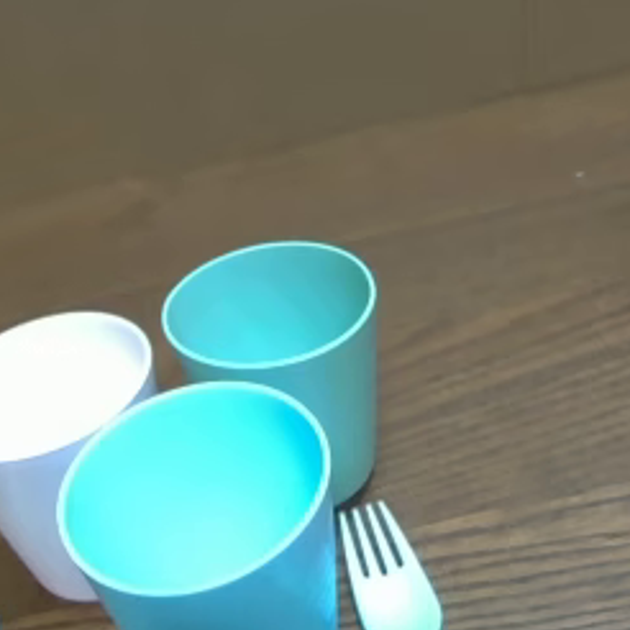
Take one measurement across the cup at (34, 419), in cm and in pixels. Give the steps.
Actual size ≈ 7.8 cm
Endpoints: (1, 533), (66, 312)
Size in pixels = √((66 − 1)² + (533 − 312)²) = 230 px
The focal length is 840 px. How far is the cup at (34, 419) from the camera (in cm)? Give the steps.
Distance = focal length × actual size / size in pixels = 840 × 7.8 / 230 = 28.5 cm
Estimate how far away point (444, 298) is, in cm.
41.6
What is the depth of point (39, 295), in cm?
49.6
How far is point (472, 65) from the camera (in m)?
0.60
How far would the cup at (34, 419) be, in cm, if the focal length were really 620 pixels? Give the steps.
Distance = focal length × actual size / size in pixels = 620 × 7.8 / 230 = 21.0 cm
